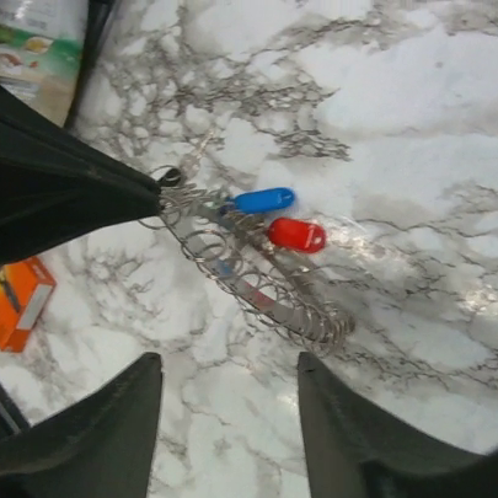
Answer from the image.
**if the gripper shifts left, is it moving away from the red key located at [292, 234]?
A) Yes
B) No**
A

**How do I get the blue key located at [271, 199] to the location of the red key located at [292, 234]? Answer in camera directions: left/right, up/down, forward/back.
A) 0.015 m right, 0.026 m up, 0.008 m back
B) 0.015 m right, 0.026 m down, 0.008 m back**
B

